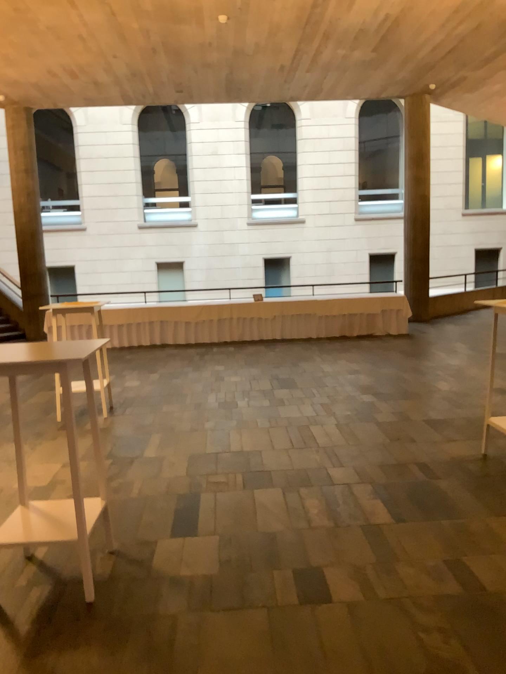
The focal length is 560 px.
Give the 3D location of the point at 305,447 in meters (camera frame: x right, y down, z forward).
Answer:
(0.43, 0.95, 4.55)

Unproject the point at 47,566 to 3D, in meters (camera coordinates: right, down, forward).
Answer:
(-1.06, 1.22, 2.92)

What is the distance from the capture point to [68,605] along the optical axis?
2633mm

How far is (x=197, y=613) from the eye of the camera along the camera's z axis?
252 cm

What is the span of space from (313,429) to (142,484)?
164cm

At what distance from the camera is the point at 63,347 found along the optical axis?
8.97 ft

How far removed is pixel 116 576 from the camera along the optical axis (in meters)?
2.84

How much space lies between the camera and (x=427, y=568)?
277 centimetres

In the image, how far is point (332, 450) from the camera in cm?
446

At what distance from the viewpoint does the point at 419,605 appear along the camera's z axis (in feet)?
8.19

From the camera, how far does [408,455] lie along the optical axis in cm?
425

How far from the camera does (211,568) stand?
2881mm

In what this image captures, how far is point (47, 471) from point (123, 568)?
161 cm

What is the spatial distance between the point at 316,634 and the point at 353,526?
955 mm

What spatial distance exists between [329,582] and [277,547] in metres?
0.42

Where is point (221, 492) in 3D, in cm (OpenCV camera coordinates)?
(-21, 110, 381)
